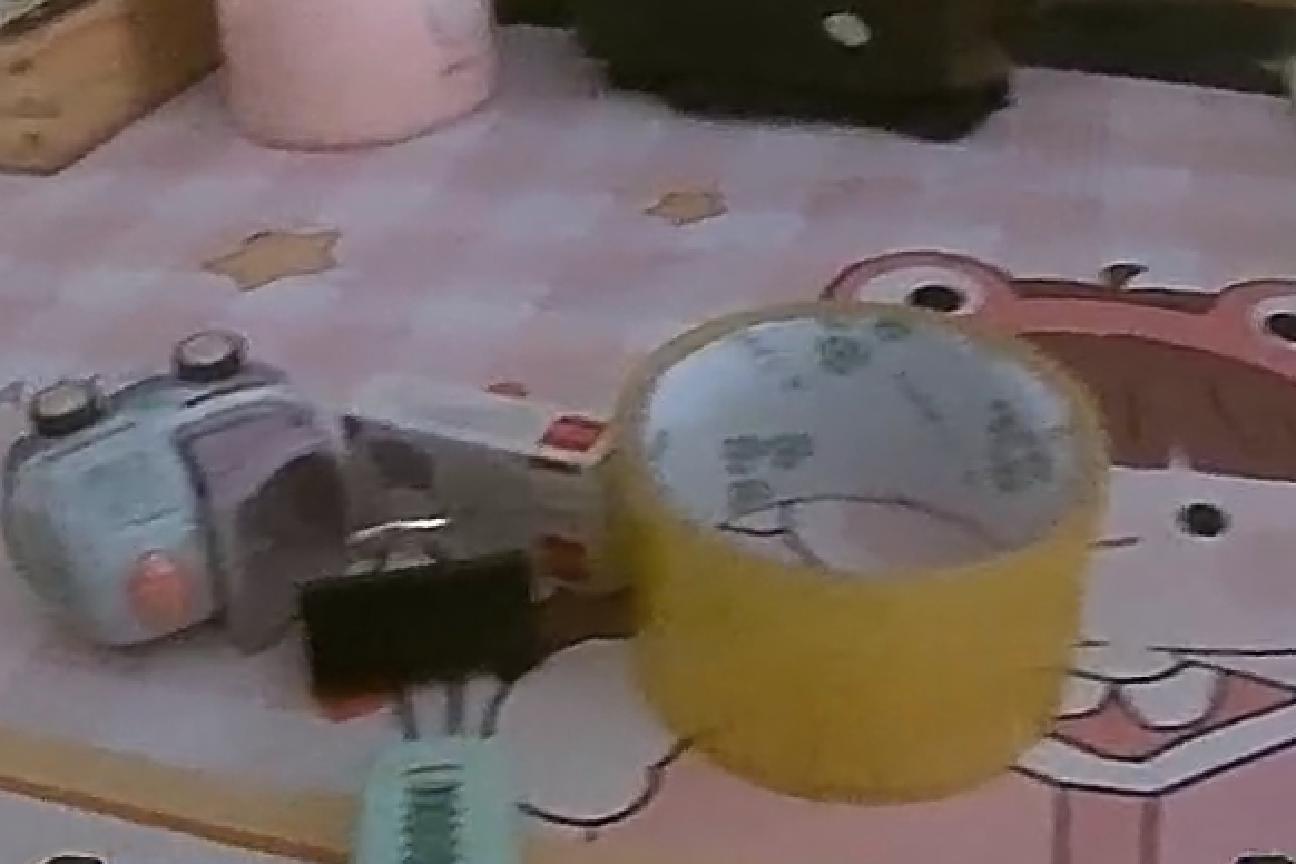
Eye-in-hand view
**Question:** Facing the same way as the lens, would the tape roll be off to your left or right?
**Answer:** right

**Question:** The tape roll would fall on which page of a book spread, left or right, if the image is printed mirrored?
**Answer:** left

